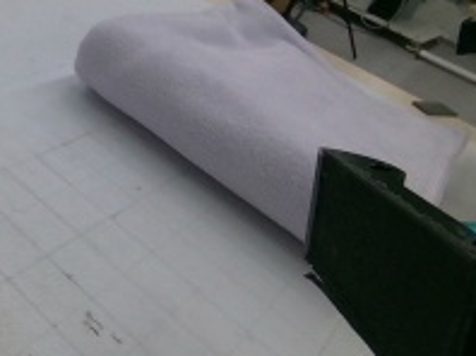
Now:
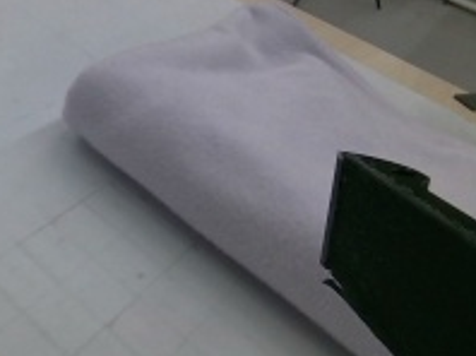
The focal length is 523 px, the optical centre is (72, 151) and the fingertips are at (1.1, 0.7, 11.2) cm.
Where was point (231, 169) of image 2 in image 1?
[217, 101]
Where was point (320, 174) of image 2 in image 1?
[290, 112]
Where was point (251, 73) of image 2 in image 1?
[234, 50]
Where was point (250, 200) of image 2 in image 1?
[231, 123]
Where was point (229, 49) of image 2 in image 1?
[216, 28]
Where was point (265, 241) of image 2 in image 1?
[243, 154]
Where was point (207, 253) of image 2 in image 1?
[196, 177]
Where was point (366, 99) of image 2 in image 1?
[331, 78]
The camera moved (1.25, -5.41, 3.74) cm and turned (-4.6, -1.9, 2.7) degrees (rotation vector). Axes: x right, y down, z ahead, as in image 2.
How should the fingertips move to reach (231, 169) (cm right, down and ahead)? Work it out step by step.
Match in image 1: (217, 101)
Lens distortion: small
Corrected for the turn = (217, 101) rotated by (4.6, 1.9, -2.7) degrees = (234, 50)
Parallax in y = 50 - 169 = -119 px
Pixels from centre = 50 - 151 = -101 px
Depth = (focal length × move down - pixels from centre × move ahead) / parallax = (523 × (-5.41) - (-101) × 3.74) / (-119) = (-2829.43 - (-377.74)) / (-119) = -2451.69 / (-119) = 20.6 cm
Right of the camera = (x - centre x) × depth / focal length = (231 - 72) × 20.6 / 523 = 6.3 cm
Down from the camera = (y - centre y) × depth / focal length = (169 - 151) × 20.6 / 523 = 0.7 cm
From the fingertips = (right, down, depth) - fingertips = (6.3, 0.7, 20.6) - (1.1, 0.7, 11.2) = (5.2, 0.0, 9.4) cm
Between the fingers? no
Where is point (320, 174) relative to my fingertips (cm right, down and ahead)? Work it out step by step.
Match in image 1: (290, 112)
Lens distortion: small
Corrected for the turn = (290, 112) rotated by (4.6, 1.9, -2.7) degrees = (310, 58)
Parallax in y = 58 - 174 = -116 px
Pixels from centre = 58 - 151 = -93 px
Depth = (focal length × move down - pixels from centre × move ahead) / parallax = (523 × (-5.41) - (-93) × 3.74) / (-116) = (-2829.43 - (-347.82)) / (-116) = -2481.61 / (-116) = 21.4 cm
Right of the camera = (x - centre x) × depth / focal length = (320 - 72) × 21.4 / 523 = 10.1 cm
Down from the camera = (y - centre y) × depth / focal length = (174 - 151) × 21.4 / 523 = 0.9 cm
From the fingertips = (right, down, depth) - fingertips = (10.1, 0.9, 21.4) - (1.1, 0.7, 11.2) = (9.0, 0.2, 10.2) cm
Between the fingers? no
